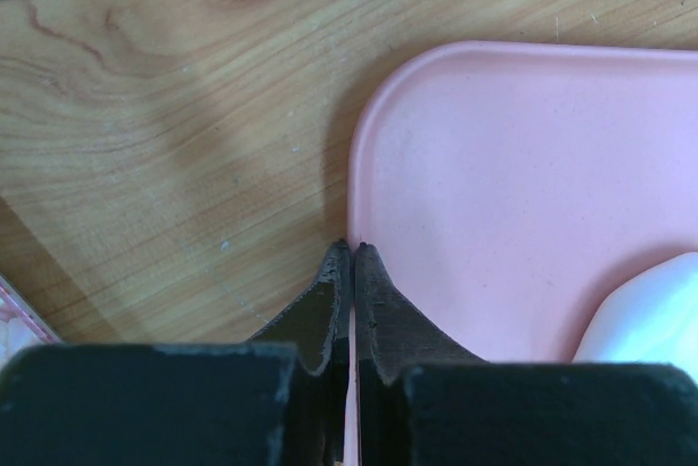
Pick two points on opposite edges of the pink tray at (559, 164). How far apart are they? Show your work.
Actual size ≈ 9.9 cm
Edges: (587, 322), (599, 48)
Size in pixels = sqrt((599 - 587)^2 + (322 - 48)^2) = 274 px
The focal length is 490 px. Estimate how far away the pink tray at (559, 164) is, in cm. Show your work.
Depth = focal length * actual size / size in pixels = 490 * 9.9 / 274 = 17.7 cm
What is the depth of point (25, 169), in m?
0.124
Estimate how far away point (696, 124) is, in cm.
17.5
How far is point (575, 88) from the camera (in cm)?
15.9
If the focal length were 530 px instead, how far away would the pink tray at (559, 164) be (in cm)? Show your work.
Depth = focal length * actual size / size in pixels = 530 * 9.9 / 274 = 19.1 cm
